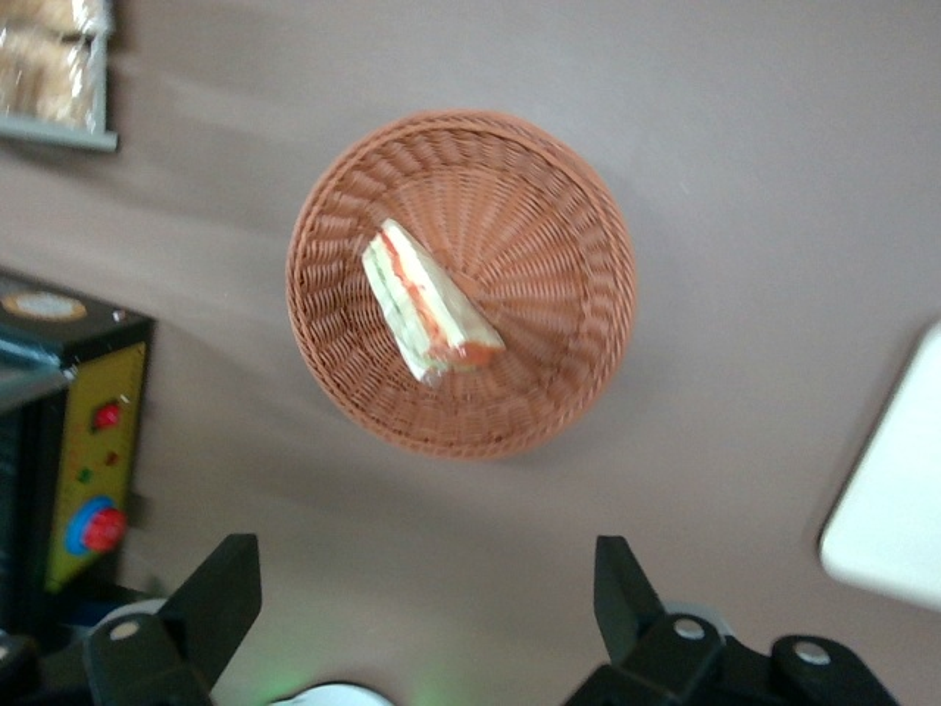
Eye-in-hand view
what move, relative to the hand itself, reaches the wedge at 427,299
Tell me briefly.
22 mm left, 53 mm up and 286 mm forward to get there.
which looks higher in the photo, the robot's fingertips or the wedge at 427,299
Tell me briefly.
The wedge at 427,299 is higher in the photo.
